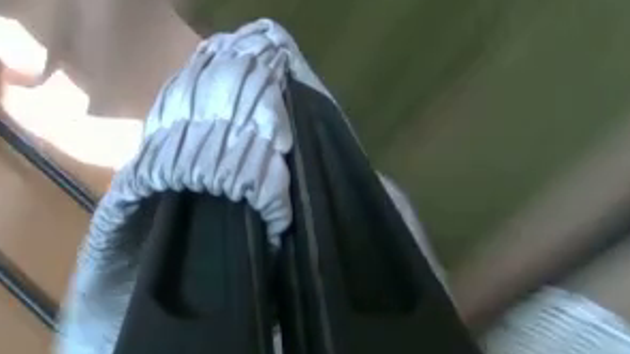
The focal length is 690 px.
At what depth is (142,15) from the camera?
2.945 ft

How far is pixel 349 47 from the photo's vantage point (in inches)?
17.13

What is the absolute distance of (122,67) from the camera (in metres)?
0.98

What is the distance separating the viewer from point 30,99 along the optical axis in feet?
3.48

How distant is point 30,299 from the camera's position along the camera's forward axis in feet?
2.93

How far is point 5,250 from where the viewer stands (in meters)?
0.92
